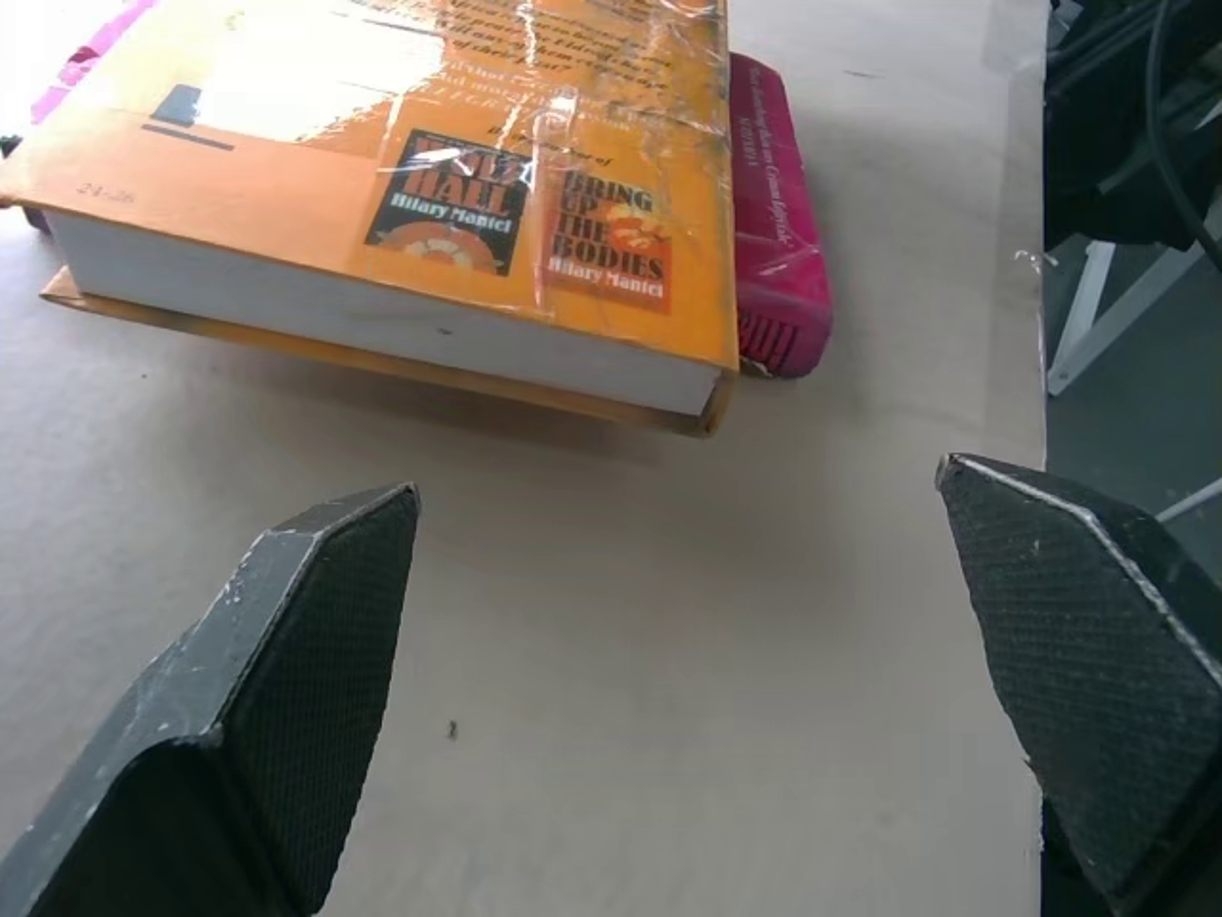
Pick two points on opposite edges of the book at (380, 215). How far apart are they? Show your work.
Physical span ~ 14.8 cm
Edge pixels: (48, 215), (732, 215)
Span in pixels = 732 - 48 = 684 px
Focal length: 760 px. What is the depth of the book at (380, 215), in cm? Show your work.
Distance = focal length * physical span / span in pixels = 760 * 14.8 / 684 = 16.4 cm
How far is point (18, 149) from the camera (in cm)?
14.6
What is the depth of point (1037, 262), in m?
0.313
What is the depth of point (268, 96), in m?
0.172
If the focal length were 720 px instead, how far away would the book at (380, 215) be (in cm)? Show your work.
Distance = focal length * physical span / span in pixels = 720 * 14.8 / 684 = 15.6 cm
